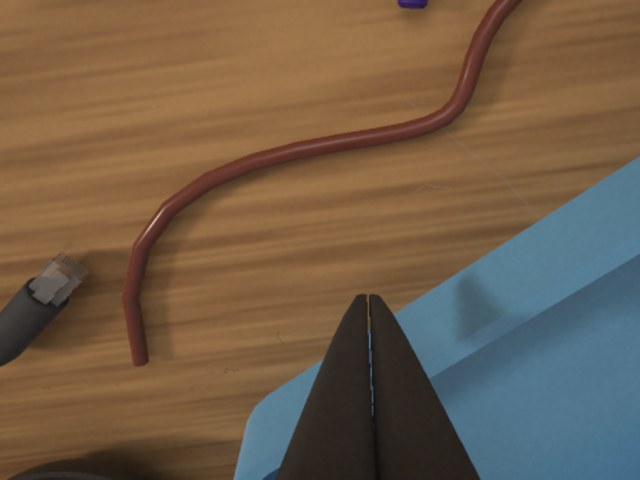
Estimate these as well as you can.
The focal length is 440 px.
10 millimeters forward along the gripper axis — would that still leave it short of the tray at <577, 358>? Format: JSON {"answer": true}
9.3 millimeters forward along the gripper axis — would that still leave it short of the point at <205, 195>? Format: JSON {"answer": true}
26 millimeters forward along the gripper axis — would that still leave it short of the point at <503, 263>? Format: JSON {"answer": false}
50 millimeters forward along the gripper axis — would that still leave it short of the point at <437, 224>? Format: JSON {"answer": false}
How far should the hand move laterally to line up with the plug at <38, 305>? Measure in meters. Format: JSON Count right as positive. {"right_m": -0.114}
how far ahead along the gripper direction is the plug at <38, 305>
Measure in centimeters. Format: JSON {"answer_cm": 0.5}
